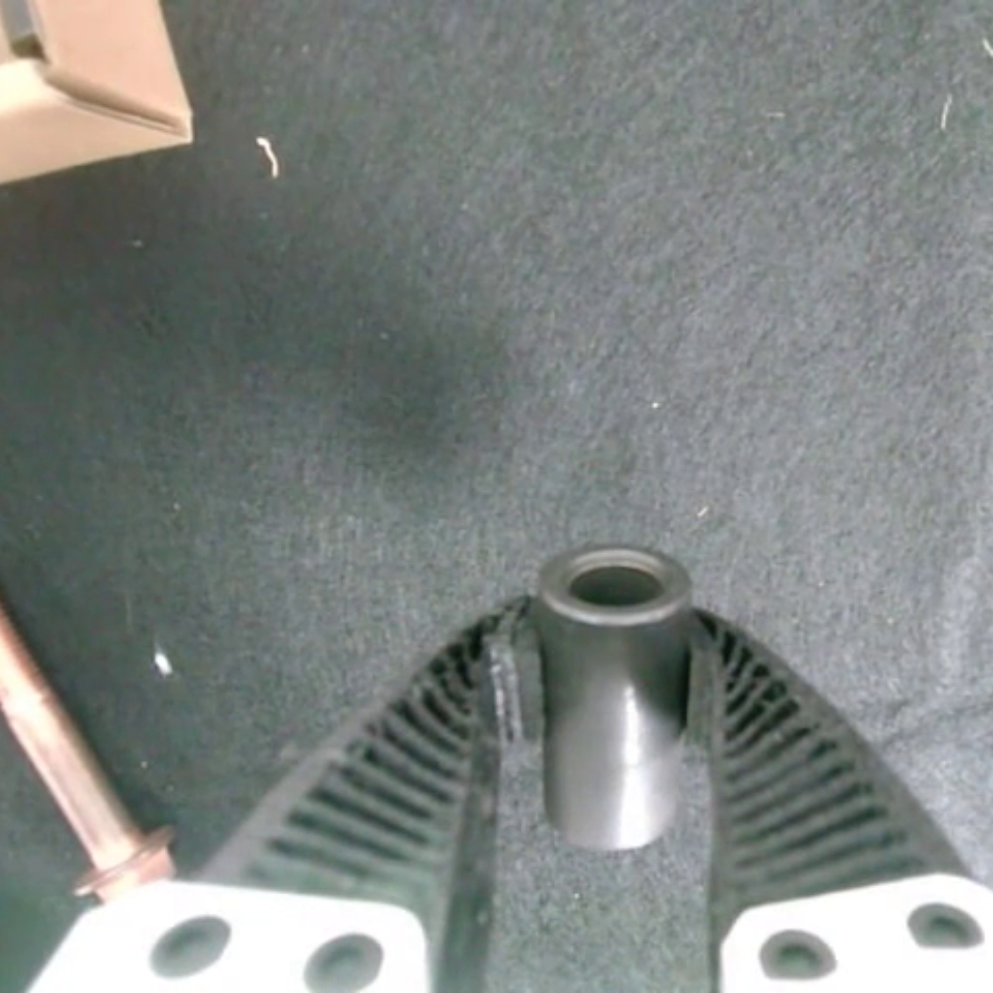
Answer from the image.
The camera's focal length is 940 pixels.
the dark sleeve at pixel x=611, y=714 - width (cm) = 1.9
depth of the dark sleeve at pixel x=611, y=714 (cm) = 11.8
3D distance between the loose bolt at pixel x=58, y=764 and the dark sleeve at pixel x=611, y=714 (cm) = 14.8
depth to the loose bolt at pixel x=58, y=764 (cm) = 20.1
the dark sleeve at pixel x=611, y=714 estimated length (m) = 0.041
